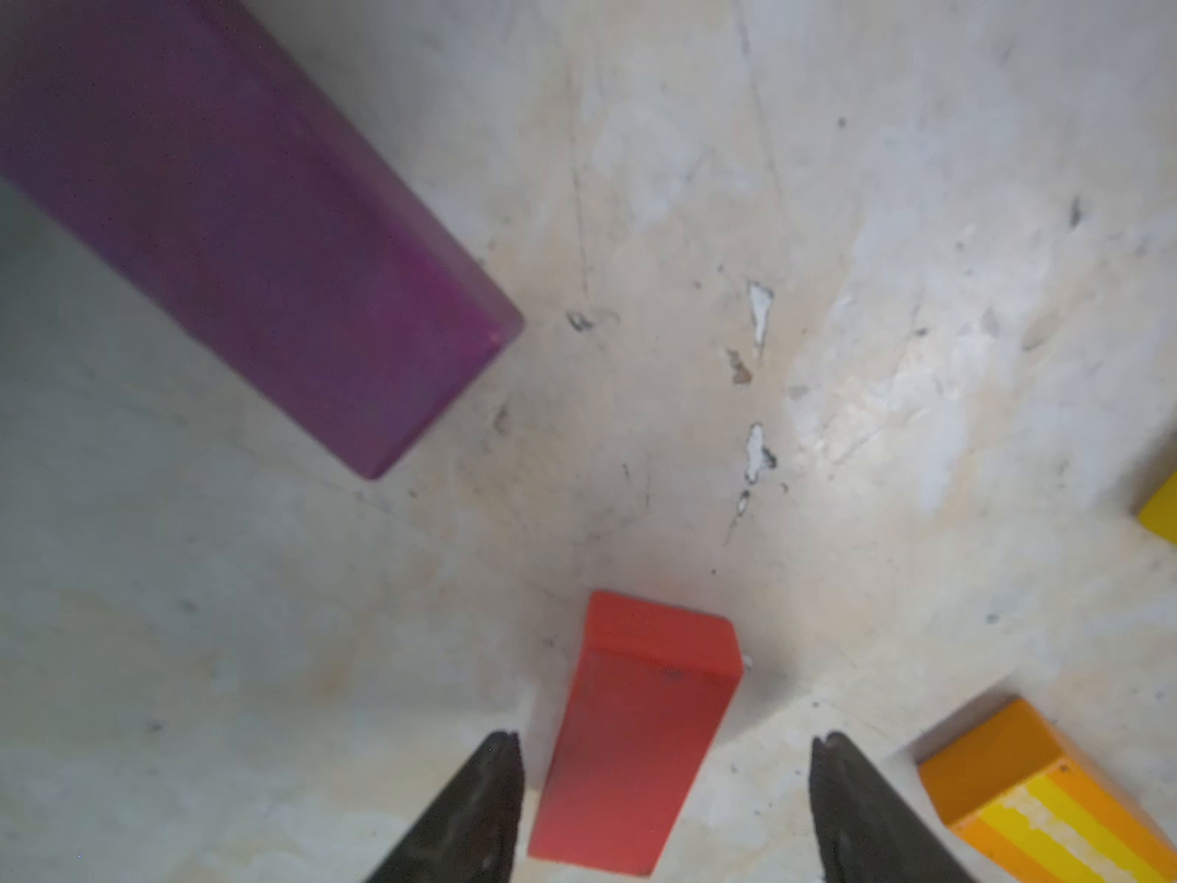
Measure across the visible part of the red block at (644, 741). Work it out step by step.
Real size ≈ 2.7 cm
Endpoints: (562, 721), (705, 756)
Size in pixels = √((705 − 562)² + (756 − 721)²) = 147 px
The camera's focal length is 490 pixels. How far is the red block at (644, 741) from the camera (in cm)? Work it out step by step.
Depth = focal length × real size / size in pixels = 490 × 2.7 / 147 = 9.0 cm
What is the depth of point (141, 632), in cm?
9.2
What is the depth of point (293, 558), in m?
0.087
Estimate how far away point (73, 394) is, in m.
0.074
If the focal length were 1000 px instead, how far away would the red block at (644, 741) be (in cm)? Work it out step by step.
Depth = focal length × real size / size in pixels = 1000 × 2.7 / 147 = 18.4 cm
